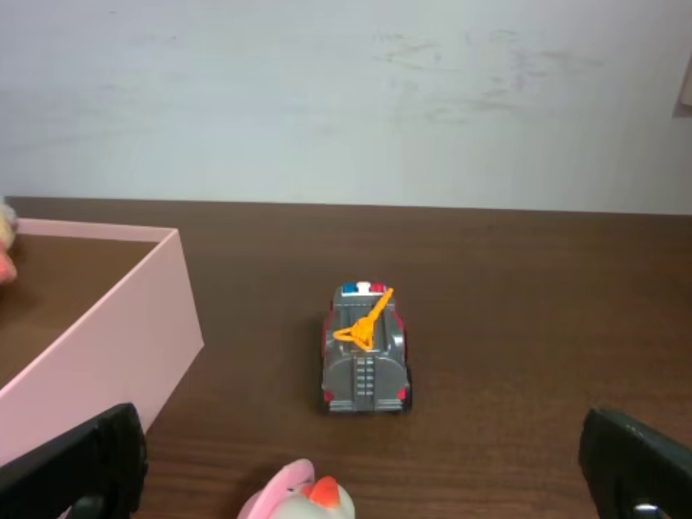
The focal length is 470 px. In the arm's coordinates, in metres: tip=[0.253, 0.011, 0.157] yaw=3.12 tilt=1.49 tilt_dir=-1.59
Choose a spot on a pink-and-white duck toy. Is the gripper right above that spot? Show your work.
Pink-and-white duck toy: at (293, 498)
Going straight down, the gripper lands: below the image
Gap right in the image: about -0.035 m
Gap up in the image: about 0.072 m
Image right, in the arm's axes = (cos(yaw), sin(yaw)) = (cos(3.12), sin(3.12)) = (-1.000, 0.022)
Image up, in the arm's axes = (-sin(yaw), cos(yaw)) = (-0.022, -1.000)
Move = gap right * image right + gap up * image up = -0.035 * (-1.000, 0.022) + 0.072 * (-0.022, -1.000) = (0.033, -0.073) m
New position = tip + move = (0.253, 0.011) + (0.033, -0.073) = (0.286, -0.062) m
Length of the move = sqrt(0.033^2 + (-0.073)^2) = 0.080 m
Lined up (within 0.02 m)? 0.080 >= 0.02, so no
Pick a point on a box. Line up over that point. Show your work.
Box: at (69, 361)
Going straight down, the gripper lands: below the image
Gap right in the image: about -0.145 m
Gap up in the image: about 0.107 m
Image right, in the arm's axes = (cos(yaw), sin(yaw)) = (cos(3.12), sin(3.12)) = (-1.000, 0.022)
Image up, in the arm's axes = (-sin(yaw), cos(yaw)) = (-0.022, -1.000)
Move = gap right * image right + gap up * image up = -0.145 * (-1.000, 0.022) + 0.107 * (-0.022, -1.000) = (0.143, -0.110) m
New position = tip + move = (0.253, 0.011) + (0.143, -0.110) = (0.396, -0.099) m
Length of the move = sqrt(0.143^2 + (-0.110)^2) = 0.180 m
Lined up before moving (within 0.02 m)? 0.180 >= 0.02, so no
